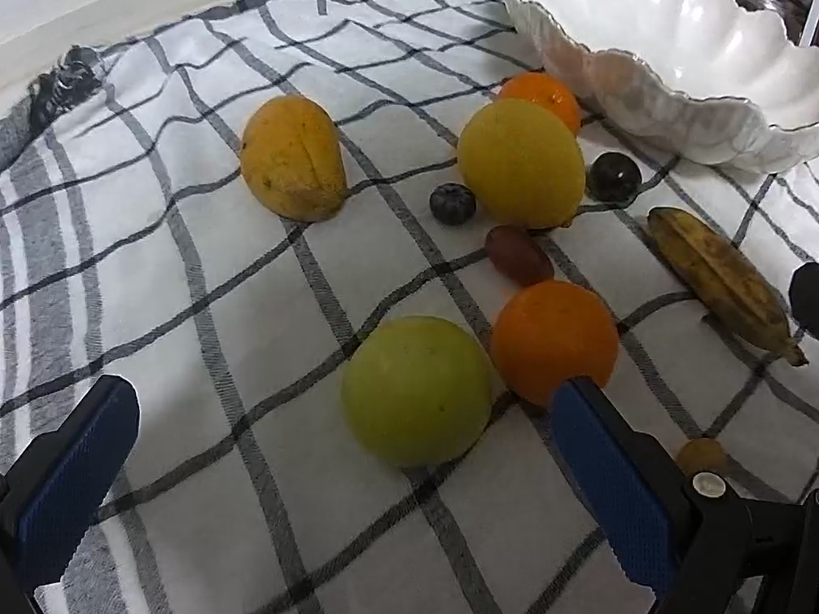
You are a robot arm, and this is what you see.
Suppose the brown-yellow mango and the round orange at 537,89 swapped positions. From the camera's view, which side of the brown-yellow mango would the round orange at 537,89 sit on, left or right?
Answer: left
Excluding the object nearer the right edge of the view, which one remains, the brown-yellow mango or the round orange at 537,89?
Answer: the brown-yellow mango
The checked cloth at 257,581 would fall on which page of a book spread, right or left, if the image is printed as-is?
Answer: left
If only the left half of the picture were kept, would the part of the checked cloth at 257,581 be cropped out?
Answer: no
